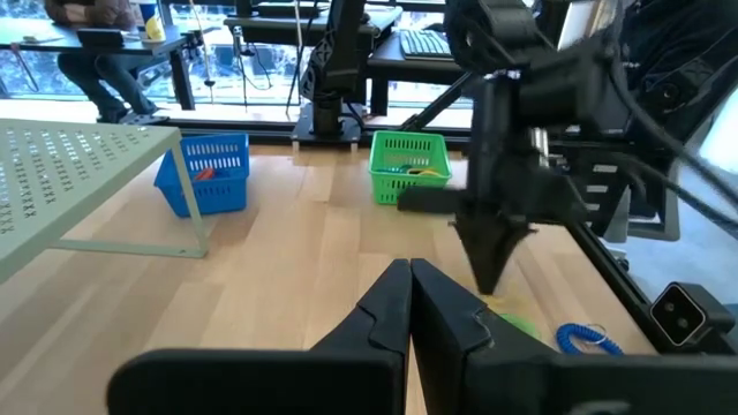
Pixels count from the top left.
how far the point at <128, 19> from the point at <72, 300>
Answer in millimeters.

~2093 millimeters

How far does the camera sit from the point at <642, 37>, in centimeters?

~108.6 centimeters

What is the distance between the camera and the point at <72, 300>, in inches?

~14.5 inches

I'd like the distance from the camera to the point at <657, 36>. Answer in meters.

~1.044 meters

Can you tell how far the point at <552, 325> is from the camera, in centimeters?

~36.5 centimeters

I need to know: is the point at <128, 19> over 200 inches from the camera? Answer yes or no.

no

